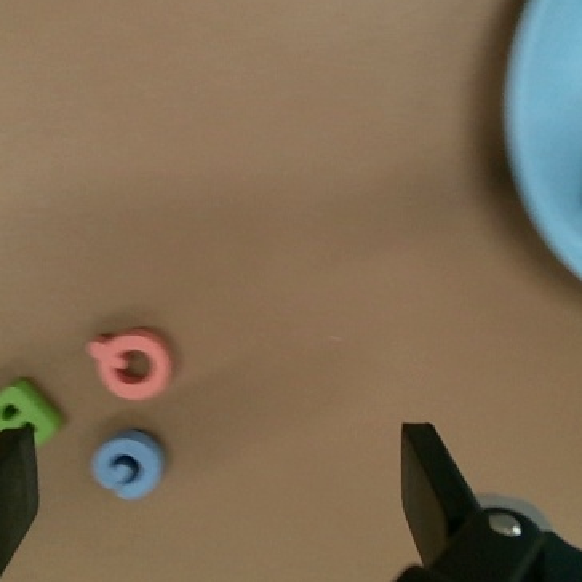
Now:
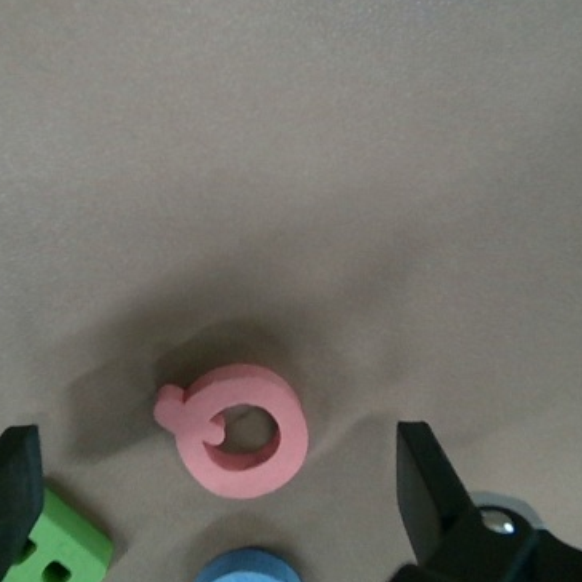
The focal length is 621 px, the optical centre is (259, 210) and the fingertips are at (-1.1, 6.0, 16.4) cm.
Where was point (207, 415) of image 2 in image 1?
[114, 352]
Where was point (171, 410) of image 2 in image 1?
[95, 347]
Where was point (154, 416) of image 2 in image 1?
[85, 349]
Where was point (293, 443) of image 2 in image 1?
[163, 374]
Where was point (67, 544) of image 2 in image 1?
[33, 409]
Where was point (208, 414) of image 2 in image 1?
[115, 352]
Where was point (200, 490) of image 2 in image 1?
[108, 392]
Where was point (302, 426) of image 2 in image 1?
[166, 365]
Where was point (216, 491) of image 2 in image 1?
[117, 394]
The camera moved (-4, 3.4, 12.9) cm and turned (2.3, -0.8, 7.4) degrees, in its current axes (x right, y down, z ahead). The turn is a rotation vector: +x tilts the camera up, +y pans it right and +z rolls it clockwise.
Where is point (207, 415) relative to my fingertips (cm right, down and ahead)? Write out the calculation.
Same point in image 1: (114, 352)
Lens distortion: small
Corrected for the turn = (114, 352) rotated by (-2.3, 0.8, -7.4) degrees = (143, 395)
Disparity in x = 143 − 207 = -64 px
Pixels from centre = 143 − 259 = -116 px
Depth = (focal length × move right − pixels from centre × move ahead) / disparity = (621 × (-4) − (-116) × 12.9) / (-64) = (-2484 − (-1496.4)) / (-64) = -987.6 / (-64) = 15.4 cm
Right of the camera = (x − centre x) × depth / focal length = (207 − 259) × 15.4 / 621 = -1.3 cm
Down from the camera = (y − centre y) × depth / focal length = (415 − 210) × 15.4 / 621 = 5.1 cm
Offset = (right, down, depth) − fingertips = (-1.3, 5.1, 15.4) − (-1.1, 6.0, 16.4) = (-0.2, -0.9, -1.0) cm
Is that point where the fingertips would close? maybe
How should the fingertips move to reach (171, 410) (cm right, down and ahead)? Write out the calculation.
Same point in image 1: (95, 347)
Lens distortion: small
Corrected for the turn = (95, 347) rotated by (-2.3, 0.8, -7.4) degrees = (123, 392)
Disparity in x = 123 − 171 = -48 px
Pixels from centre = 123 − 259 = -136 px
Depth = (focal length × move right − pixels from centre × move ahead) / disparity = (621 × (-4) − (-136) × 12.9) / (-48) = (-2484 − (-1754.4)) / (-48) = -729.6 / (-48) = 15.2 cm
Right of the camera = (x − centre x) × depth / focal length = (171 − 259) × 15.2 / 621 = -2.2 cm
Down from the camera = (y − centre y) × depth / focal length = (410 − 210) × 15.2 / 621 = 4.9 cm
Offset = (right, down, depth) − fingertips = (-2.2, 4.9, 15.2) − (-1.1, 6.0, 16.4) = (-1.1, -1.1, -1.2) cm
Is that point where the fingertips would close? maybe
